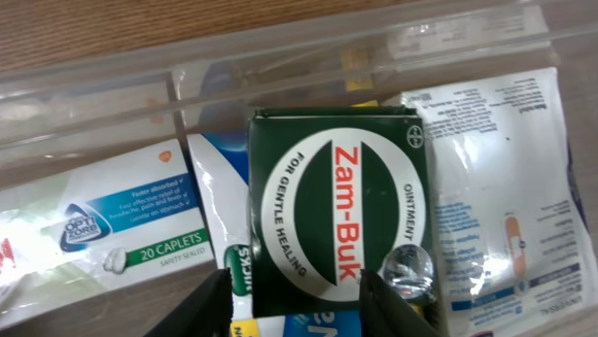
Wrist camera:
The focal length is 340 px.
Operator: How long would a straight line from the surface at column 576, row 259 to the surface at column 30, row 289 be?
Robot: 21.3 cm
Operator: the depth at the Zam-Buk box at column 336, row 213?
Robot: 10.8 cm
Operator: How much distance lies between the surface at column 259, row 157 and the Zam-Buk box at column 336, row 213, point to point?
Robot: 3.1 cm
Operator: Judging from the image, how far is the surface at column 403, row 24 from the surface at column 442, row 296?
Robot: 13.6 cm
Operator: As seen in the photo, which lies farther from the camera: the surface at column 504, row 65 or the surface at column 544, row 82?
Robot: the surface at column 504, row 65
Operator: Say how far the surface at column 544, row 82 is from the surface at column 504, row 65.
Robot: 5.2 cm
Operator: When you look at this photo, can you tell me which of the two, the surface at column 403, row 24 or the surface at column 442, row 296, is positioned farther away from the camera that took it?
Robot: the surface at column 403, row 24
